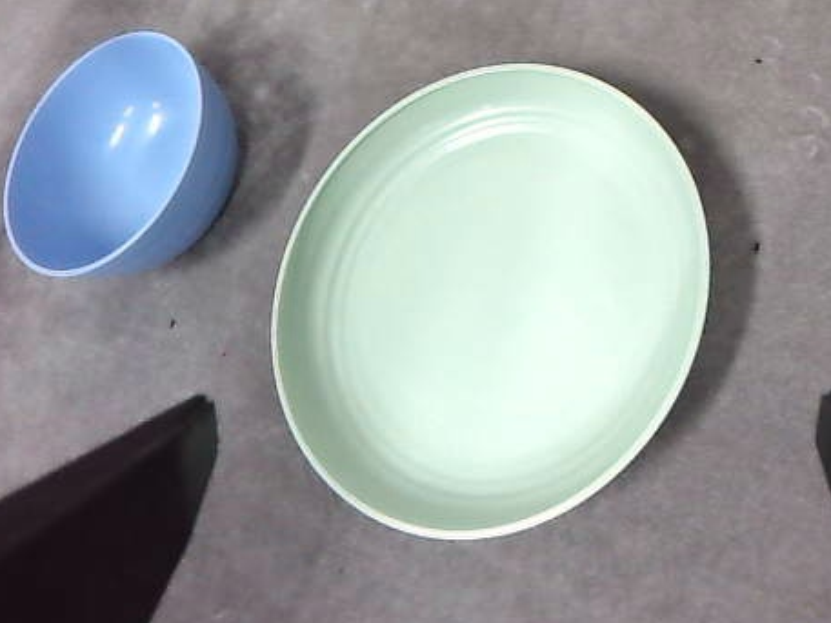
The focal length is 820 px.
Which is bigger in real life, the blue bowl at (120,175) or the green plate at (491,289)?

the green plate

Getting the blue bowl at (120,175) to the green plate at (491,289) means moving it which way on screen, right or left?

right

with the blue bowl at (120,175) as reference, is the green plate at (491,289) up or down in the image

down

